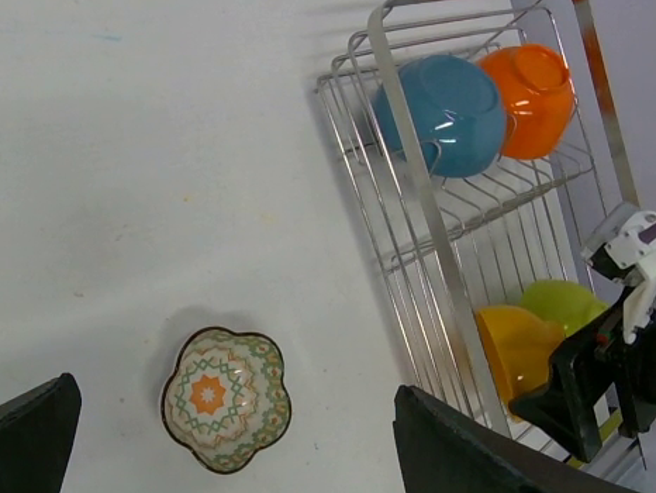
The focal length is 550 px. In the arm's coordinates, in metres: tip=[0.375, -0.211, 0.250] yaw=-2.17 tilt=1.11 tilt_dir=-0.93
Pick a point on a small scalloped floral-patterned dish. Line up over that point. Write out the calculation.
Small scalloped floral-patterned dish: pixel (225, 402)
Going straight down, the gripper lands at: (46, 395)
Gap right in the image ≈ 0.125 m
Gap up in the image ≈ -0.003 m
Image right, in the arm's axes = (cos(yaw), sin(yaw)) = (cos(-2.17), sin(-2.17)) = (-0.564, -0.826)
Image up, in the arm's axes = (-sin(yaw), cos(yaw)) = (0.826, -0.564)
Move = gap right × image right + gap up × image up = 0.125 × (-0.564, -0.826) + (-0.003) × (0.826, -0.564) = (-0.073, -0.102) m
New position = tip + move = (0.375, -0.211) + (-0.073, -0.102) = (0.302, -0.313) m
Length of the move = √((-0.073)² + (-0.102)²) = 0.125 m
Lined up before the move (within 0.02 m)? 0.125 ≥ 0.02, so no
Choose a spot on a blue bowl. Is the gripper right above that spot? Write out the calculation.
Blue bowl: pixel (458, 113)
Going straight down, the gripper lands at: (46, 395)
Gap right in the image ≈ 0.271 m
Gap up in the image ≈ 0.222 m
Image right, in the arm's axes = (cos(yaw), sin(yaw)) = (cos(-2.17), sin(-2.17)) = (-0.564, -0.826)
Image up, in the arm's axes = (-sin(yaw), cos(yaw)) = (0.826, -0.564)
Move = gap right × image right + gap up × image up = 0.271 × (-0.564, -0.826) + 0.222 × (0.826, -0.564) = (0.031, -0.349) m
New position = tip + move = (0.375, -0.211) + (0.031, -0.349) = (0.406, -0.560) m
Length of the move = √(0.031² + (-0.349)²) = 0.350 m
Lined up (within 0.02 m)? 0.350 ≥ 0.02, so no
